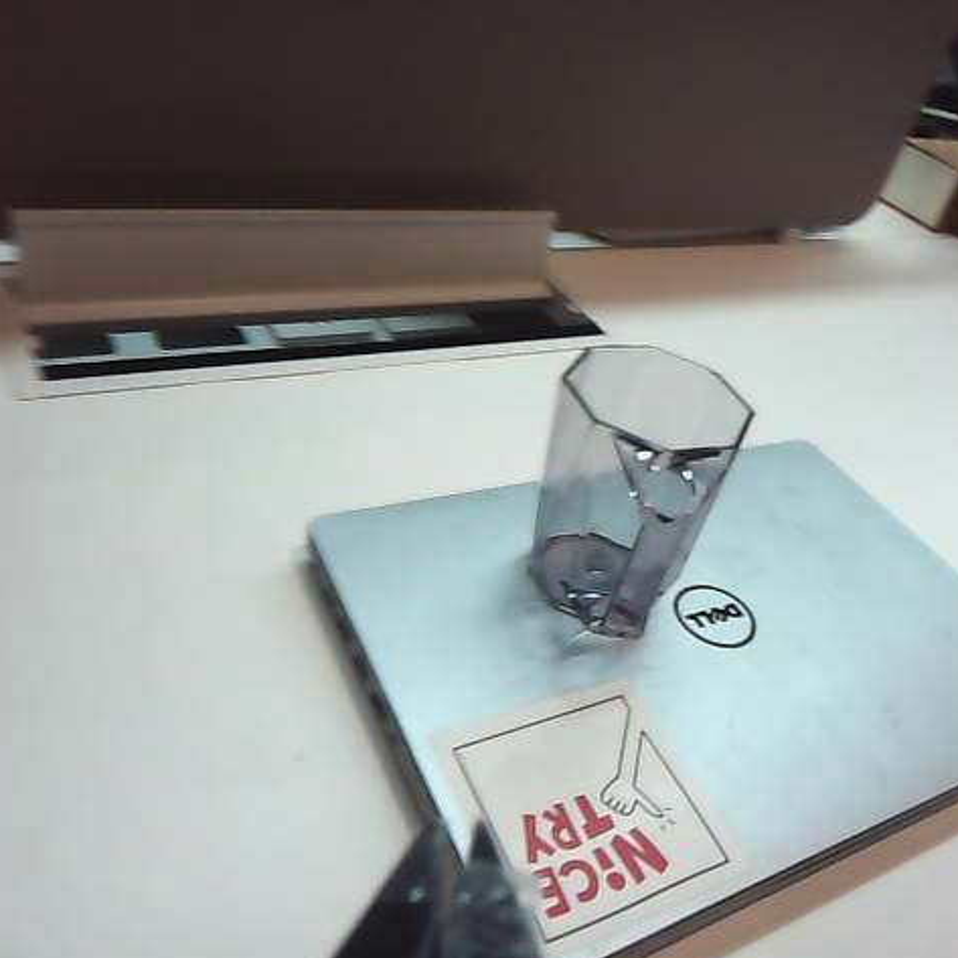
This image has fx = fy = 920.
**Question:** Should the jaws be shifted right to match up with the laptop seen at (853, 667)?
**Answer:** Yes

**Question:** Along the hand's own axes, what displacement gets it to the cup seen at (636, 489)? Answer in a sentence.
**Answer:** It's 4.1 centimeters to the right, 9.1 centimeters down and 24.3 centimeters forward.

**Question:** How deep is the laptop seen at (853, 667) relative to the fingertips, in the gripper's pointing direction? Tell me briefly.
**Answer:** Approx. 26.9 centimeters.

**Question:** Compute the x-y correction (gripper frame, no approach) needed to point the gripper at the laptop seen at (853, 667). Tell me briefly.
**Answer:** Go 14.8 centimeters to the right and 19.9 centimeters down.

